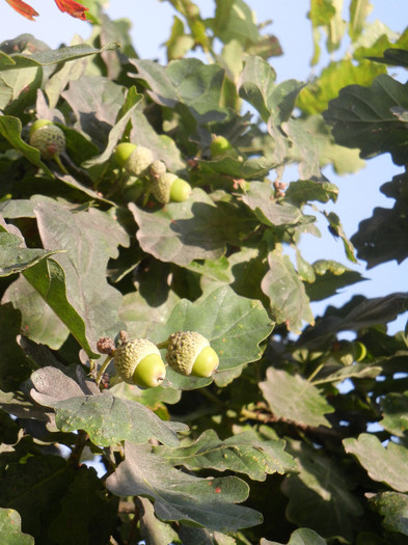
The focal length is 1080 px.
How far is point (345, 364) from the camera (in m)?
0.581
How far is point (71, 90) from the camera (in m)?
0.536
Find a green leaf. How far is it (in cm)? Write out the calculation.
Position in the image: (82, 265)
Edges: (65, 207), (94, 348)
Apparent size = √((94 - 65)² + (348 - 207)²) = 144 px
Actual size ≈ 5.9 cm
Depth = focal length × actual size / apparent size = 1080 × 5.9 / 144 = 44.2 cm
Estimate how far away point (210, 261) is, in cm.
50.7
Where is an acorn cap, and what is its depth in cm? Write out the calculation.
Position in the image: (132, 356)
Edges: (117, 372), (150, 341)
Apparent size = √((150 - 117)² + (372 - 341)²) = 45 px
Actual size ≈ 1.7 cm
Depth = focal length × actual size / apparent size = 1080 × 1.7 / 45 = 40.8 cm
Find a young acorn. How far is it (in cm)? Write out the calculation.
Position in the image: (191, 354)
Edges: (167, 339), (215, 369)
Apparent size = √((215 - 167)² + (369 - 339)²) = 57 px
Actual size ≈ 2.1 cm
Depth = focal length × actual size / apparent size = 1080 × 2.1 / 57 = 39.8 cm
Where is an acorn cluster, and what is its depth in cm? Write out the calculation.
Position in the image: (151, 361)
Edges: (101, 352), (217, 356)
Apparent size = √((217 - 101)² + (356 - 352)²) = 116 px
Actual size ≈ 4.4 cm
Depth = focal length × actual size / apparent size = 1080 × 4.4 / 116 = 41.0 cm
